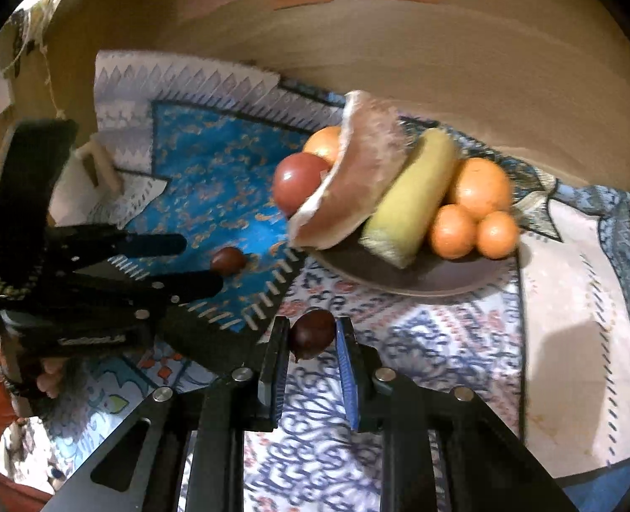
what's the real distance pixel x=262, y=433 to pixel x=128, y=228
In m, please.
roughly 0.27 m
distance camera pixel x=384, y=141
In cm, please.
I'd estimate 15 cm.
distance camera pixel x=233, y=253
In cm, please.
Looks like 18 cm.
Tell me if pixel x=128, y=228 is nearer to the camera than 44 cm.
Yes
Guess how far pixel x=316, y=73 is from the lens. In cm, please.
The camera is 27 cm from pixel x=316, y=73.
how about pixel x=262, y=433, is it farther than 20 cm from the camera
No
